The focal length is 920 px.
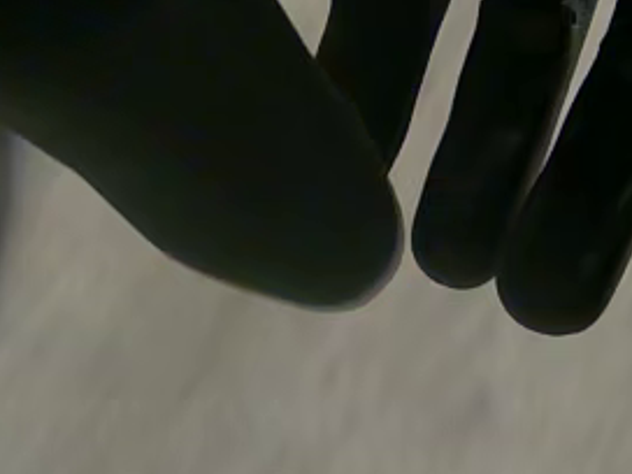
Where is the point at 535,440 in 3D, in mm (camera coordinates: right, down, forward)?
(145, 134, 585)

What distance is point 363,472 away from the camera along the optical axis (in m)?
0.60

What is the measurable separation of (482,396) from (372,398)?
0.07m

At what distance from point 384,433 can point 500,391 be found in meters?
0.08

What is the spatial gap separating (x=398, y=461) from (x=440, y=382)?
6.0 cm

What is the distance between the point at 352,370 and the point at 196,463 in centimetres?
12.3

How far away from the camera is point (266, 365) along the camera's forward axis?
2.079 feet

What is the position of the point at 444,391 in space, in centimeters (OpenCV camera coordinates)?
(8.7, 10.4, 60.6)

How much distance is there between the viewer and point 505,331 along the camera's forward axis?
61.3cm

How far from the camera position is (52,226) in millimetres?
696

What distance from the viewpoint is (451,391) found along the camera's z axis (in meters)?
0.60

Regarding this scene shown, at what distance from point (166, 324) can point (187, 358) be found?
0.099 ft

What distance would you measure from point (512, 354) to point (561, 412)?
0.05 m

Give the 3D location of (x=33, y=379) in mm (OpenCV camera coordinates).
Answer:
(-196, 102, 660)

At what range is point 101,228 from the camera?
0.69 meters

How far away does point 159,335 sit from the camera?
655 mm

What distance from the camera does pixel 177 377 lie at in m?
0.64

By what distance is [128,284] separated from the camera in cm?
67.1
